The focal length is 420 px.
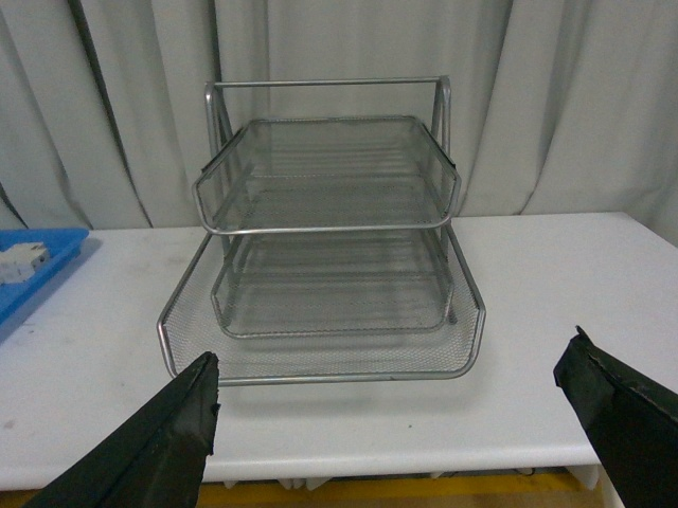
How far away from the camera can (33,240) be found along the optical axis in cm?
69.9

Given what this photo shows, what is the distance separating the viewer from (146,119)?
25.24 inches

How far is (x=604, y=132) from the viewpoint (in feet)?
2.128

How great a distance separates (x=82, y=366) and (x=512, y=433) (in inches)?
17.69

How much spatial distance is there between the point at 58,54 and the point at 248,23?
26.7cm

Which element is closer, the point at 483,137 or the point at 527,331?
the point at 527,331

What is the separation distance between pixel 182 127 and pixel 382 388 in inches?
19.23

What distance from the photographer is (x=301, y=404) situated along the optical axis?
1.338 ft

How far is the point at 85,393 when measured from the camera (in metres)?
0.429

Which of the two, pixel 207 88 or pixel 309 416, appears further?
pixel 207 88

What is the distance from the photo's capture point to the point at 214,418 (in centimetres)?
9.5

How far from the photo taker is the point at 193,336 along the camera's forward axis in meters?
0.388

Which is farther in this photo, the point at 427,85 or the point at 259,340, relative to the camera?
the point at 427,85

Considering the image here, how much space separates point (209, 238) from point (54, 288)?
0.306 meters

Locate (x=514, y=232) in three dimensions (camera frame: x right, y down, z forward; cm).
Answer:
(29.2, -4.5, 70.3)

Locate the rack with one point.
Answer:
[329,227]

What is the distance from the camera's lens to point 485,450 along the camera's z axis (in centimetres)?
36.4

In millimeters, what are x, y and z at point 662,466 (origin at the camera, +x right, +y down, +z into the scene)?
(56, 36, 73)
